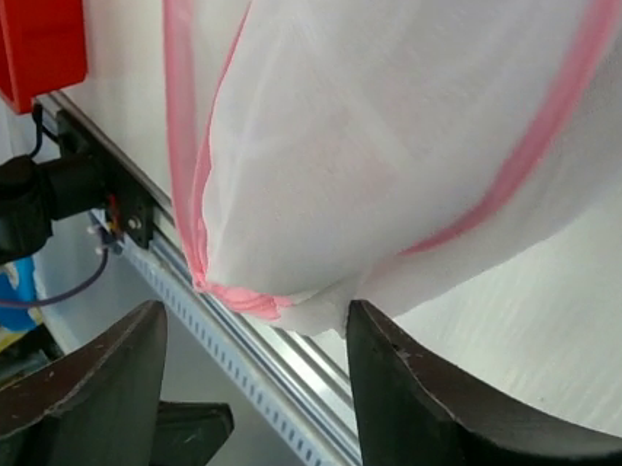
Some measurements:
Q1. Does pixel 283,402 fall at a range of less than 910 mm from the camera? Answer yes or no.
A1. yes

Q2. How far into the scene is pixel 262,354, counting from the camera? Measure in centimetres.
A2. 48.5 cm

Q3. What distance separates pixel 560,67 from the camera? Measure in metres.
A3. 0.165 m

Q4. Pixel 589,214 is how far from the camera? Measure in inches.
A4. 9.5 in

